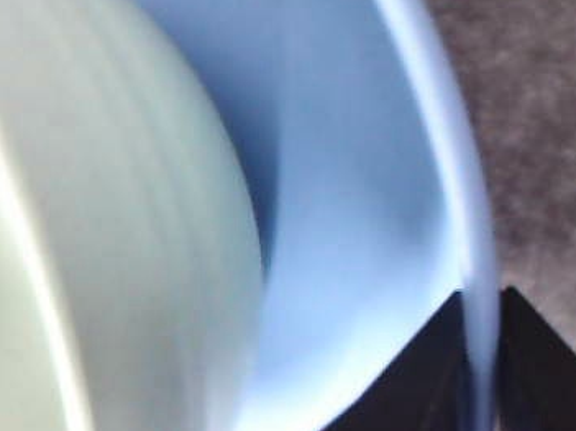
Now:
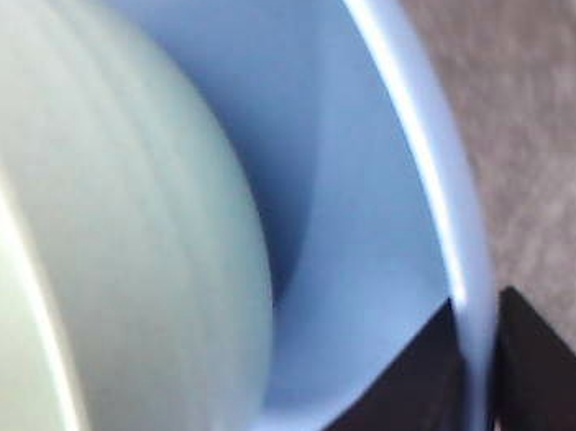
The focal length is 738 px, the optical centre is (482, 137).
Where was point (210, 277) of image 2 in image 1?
moved
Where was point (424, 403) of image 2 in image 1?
on the gripper
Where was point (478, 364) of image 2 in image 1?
moved
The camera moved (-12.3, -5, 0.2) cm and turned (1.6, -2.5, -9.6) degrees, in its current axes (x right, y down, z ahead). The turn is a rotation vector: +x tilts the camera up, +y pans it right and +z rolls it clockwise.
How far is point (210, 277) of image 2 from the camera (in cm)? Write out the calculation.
In image 1: it moved, so can't triangulate
Depth by eye ≈ 11.6 cm
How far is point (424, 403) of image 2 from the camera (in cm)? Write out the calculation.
In image 1: it moves with the camera, so can't triangulate
Depth by eye ≈ 8.5 cm
